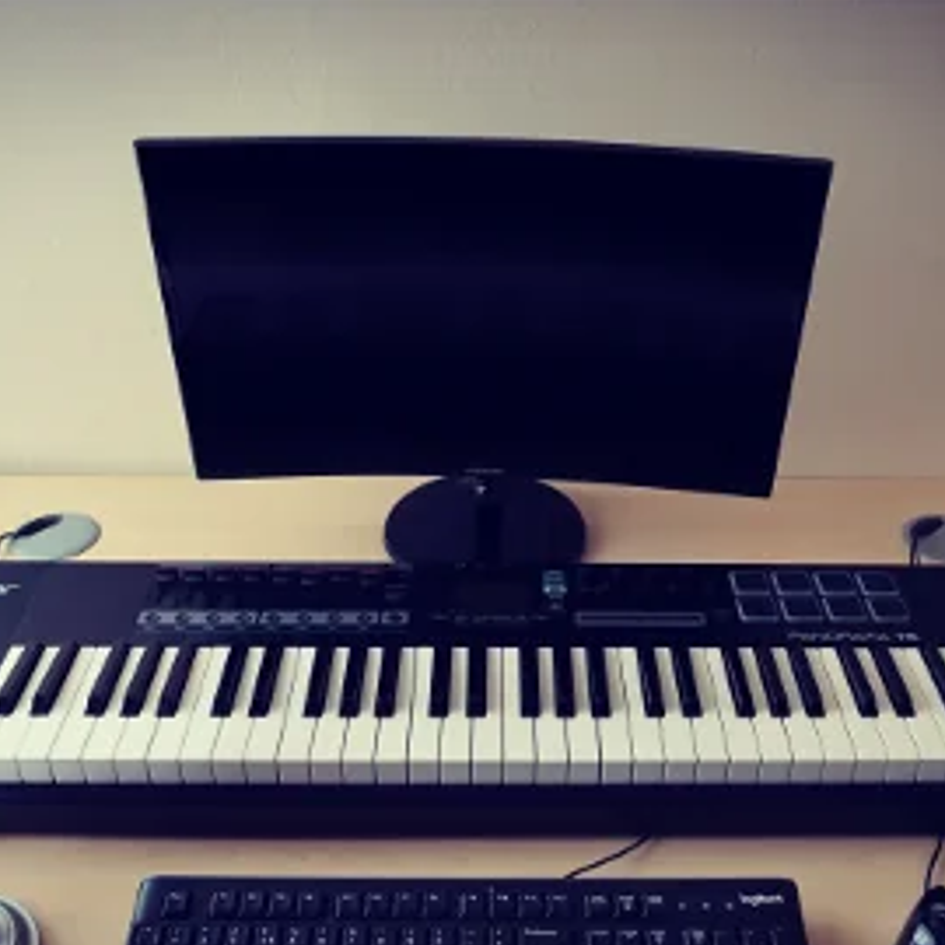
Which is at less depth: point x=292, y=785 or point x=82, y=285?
That's point x=292, y=785.

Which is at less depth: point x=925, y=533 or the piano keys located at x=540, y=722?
That's the piano keys located at x=540, y=722.

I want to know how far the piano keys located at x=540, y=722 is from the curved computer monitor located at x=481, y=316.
Just about 0.3 metres.

